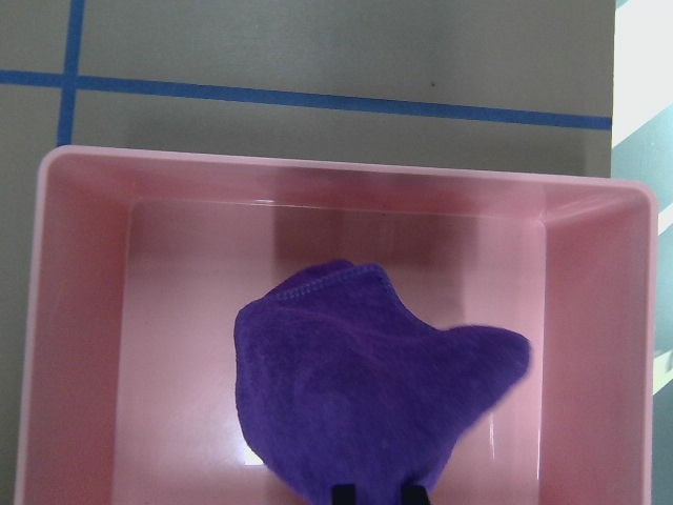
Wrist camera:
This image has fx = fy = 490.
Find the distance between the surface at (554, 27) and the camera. 37.5 cm.
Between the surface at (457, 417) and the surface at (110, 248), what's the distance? 24.2 cm.
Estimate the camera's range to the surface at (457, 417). 17.9 cm.
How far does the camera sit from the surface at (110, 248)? 31.4 cm.
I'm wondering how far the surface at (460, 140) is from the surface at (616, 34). 15.4 cm.
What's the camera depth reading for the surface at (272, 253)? 34.7 cm.
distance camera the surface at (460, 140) 36.6 cm.
